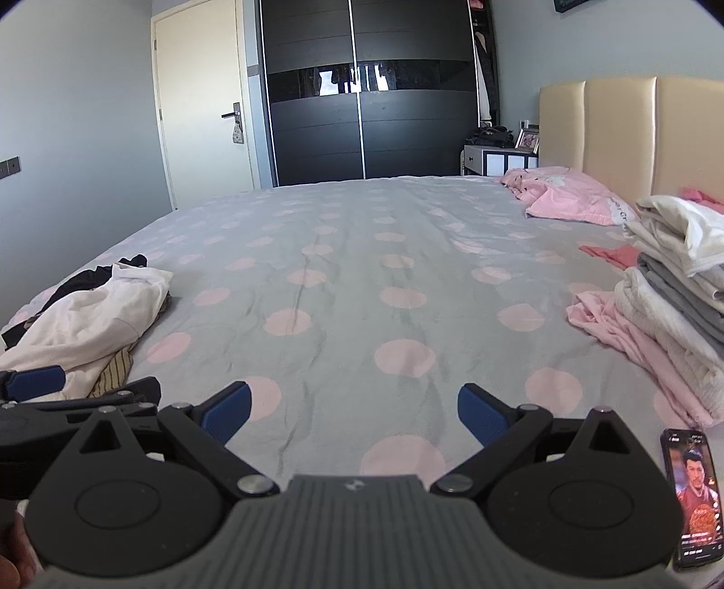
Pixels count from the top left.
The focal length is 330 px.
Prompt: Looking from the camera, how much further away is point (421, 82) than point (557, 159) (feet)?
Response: About 2.5 feet

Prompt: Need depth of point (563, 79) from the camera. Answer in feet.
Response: About 4.0 feet

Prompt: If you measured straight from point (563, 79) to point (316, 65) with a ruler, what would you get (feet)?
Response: About 5.7 feet

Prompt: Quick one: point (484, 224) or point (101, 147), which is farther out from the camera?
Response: Point (101, 147)

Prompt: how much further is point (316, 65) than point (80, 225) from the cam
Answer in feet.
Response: About 1.8 feet

